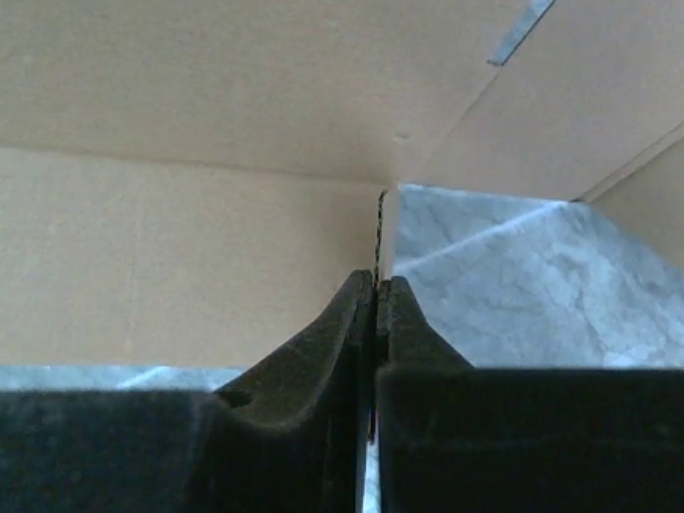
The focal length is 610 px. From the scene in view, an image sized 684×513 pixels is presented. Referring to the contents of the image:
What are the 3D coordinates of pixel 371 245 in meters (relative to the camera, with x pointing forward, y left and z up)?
(0.194, -0.010, 0.004)

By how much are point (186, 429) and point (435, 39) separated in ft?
0.409

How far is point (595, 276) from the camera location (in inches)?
8.47

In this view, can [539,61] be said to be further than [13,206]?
No

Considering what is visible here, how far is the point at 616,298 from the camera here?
8.62 inches

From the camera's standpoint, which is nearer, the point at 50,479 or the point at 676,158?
the point at 50,479

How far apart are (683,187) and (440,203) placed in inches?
3.21

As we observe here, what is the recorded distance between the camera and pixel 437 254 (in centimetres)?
19.9

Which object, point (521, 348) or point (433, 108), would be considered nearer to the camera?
point (433, 108)

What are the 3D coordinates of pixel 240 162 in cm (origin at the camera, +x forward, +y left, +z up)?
(18.1, 2.9, 2.7)

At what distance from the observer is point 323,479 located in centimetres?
6.7

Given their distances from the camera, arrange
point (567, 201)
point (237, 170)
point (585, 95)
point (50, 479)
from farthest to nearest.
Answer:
1. point (567, 201)
2. point (237, 170)
3. point (585, 95)
4. point (50, 479)

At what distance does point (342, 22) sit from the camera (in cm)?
13.6

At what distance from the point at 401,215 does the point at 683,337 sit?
0.420ft

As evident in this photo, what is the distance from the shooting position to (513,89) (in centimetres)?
15.7

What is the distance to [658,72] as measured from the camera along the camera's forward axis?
0.500ft

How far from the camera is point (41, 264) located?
0.178 meters

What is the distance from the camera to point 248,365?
191 mm

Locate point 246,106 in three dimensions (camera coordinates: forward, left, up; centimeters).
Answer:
(15.9, 2.4, 3.9)

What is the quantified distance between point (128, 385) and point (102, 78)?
89 mm

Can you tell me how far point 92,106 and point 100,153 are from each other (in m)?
0.020

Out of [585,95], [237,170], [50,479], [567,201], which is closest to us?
[50,479]

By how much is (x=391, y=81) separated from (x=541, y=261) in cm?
9.2
